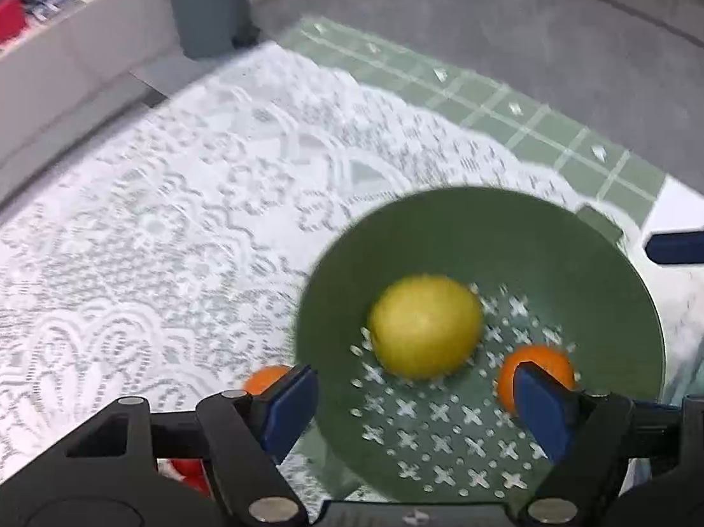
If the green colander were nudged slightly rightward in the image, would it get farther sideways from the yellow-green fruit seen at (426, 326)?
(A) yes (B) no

(A)

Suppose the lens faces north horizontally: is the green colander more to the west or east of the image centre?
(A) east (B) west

(A)

